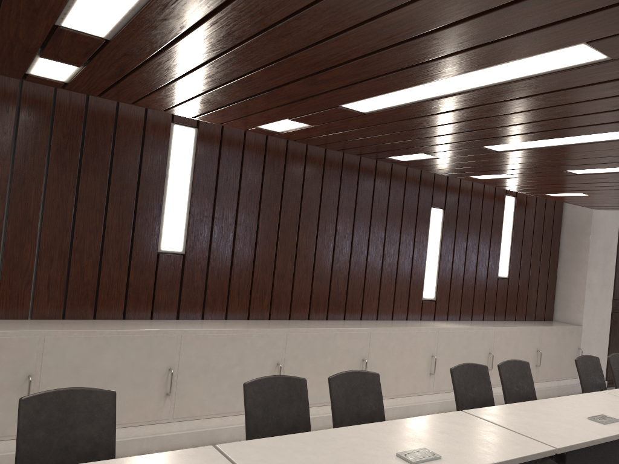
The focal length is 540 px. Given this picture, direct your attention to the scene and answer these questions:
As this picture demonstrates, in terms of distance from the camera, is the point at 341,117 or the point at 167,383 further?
the point at 167,383

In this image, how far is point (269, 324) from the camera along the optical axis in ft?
15.4

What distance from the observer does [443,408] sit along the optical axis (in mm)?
5673

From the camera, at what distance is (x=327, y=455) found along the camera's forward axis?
86.2 inches

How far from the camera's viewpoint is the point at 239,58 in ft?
8.19

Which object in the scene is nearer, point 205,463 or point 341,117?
point 205,463

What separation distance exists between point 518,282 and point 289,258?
3.57 meters

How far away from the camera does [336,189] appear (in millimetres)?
5312

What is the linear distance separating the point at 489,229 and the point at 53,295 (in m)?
4.98

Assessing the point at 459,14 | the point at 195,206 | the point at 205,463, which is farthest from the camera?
the point at 195,206

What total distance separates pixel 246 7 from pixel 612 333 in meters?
7.73

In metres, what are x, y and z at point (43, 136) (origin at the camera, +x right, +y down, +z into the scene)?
(-1.90, -0.69, 3.83)

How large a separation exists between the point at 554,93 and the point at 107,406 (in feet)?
8.12

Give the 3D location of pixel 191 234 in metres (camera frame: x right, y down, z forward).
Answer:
(-0.98, 0.02, 4.49)

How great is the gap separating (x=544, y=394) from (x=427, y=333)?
231 centimetres

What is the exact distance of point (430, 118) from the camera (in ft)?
10.6

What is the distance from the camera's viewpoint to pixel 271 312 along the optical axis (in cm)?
495

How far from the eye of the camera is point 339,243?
5362 mm

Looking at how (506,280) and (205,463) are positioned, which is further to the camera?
(506,280)

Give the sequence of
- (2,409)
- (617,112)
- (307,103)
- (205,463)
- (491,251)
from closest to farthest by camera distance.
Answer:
(205,463), (617,112), (307,103), (2,409), (491,251)

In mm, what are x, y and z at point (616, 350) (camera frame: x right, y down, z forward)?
(4489, 1731, 7828)

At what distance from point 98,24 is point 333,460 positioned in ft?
6.75

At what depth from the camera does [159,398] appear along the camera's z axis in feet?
13.0
